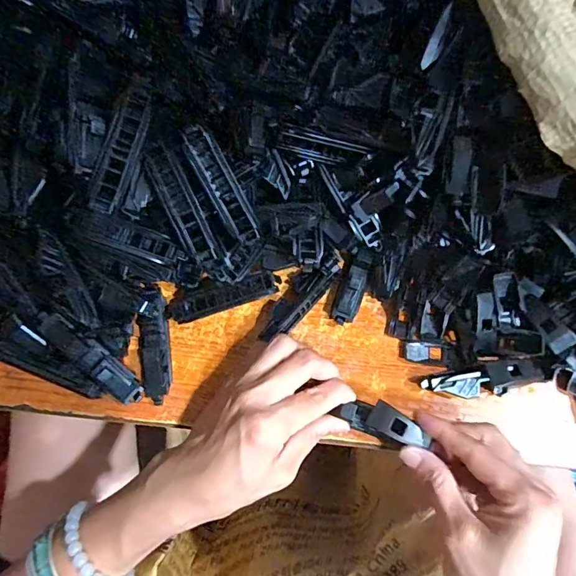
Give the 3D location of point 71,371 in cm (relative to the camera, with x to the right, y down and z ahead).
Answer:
(-14.1, 5.4, 27.8)

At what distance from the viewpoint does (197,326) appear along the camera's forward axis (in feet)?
1.017

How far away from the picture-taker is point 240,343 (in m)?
0.309

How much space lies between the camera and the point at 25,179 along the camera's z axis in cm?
26.6

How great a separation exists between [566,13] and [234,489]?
288 mm

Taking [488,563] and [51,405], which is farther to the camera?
[51,405]

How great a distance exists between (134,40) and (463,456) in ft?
0.971

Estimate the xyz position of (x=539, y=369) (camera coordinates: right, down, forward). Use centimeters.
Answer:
(16.9, 5.5, 28.8)

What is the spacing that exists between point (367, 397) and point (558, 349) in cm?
13.1

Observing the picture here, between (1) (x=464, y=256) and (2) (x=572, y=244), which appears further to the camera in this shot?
(1) (x=464, y=256)

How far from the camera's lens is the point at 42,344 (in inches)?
10.88

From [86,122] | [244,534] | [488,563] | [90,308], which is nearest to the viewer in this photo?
[488,563]

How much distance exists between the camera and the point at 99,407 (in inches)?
11.48

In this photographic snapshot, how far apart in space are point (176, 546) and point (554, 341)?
43.5cm

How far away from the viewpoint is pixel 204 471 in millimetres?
248

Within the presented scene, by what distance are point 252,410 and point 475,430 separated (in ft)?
0.455

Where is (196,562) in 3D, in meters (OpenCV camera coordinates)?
(-0.105, 0.316, 0.492)

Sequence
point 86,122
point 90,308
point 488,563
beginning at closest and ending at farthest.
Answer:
point 488,563
point 86,122
point 90,308

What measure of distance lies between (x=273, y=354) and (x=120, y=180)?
0.451ft

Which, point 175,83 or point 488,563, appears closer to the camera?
point 488,563

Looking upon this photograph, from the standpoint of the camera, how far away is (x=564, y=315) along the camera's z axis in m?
0.293

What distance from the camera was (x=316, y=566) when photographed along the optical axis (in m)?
0.390

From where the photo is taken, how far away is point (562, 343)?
0.286 meters
